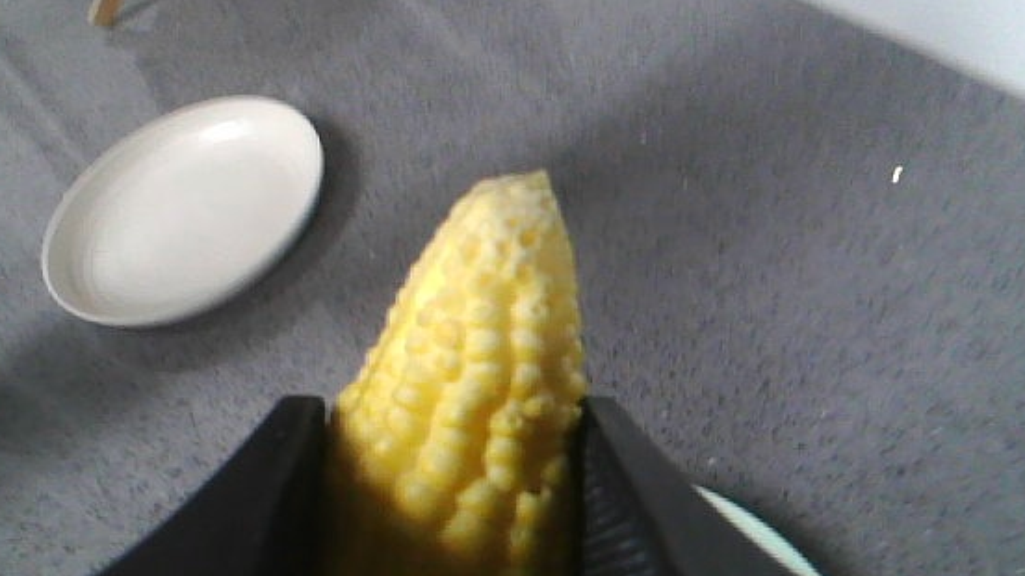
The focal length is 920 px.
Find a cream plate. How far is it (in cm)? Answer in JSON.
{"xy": [188, 209], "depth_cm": 63.9}
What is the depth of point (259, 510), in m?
0.086
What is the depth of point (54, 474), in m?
0.523
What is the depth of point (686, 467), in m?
0.424
